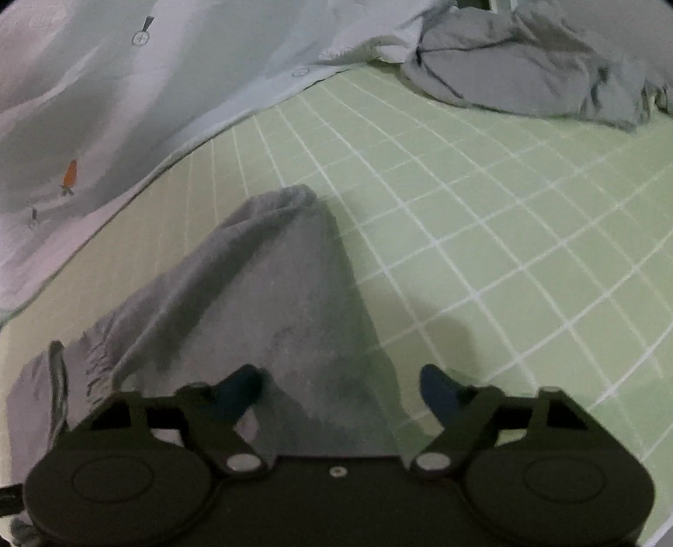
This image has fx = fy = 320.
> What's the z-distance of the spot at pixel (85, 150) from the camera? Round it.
38 cm.
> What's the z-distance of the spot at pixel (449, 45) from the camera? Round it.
33 cm.
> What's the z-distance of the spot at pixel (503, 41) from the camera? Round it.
28 cm.
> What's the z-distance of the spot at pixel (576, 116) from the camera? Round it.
24 cm.
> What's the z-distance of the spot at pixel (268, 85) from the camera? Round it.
47 cm.
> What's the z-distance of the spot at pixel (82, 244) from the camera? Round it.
42 cm.
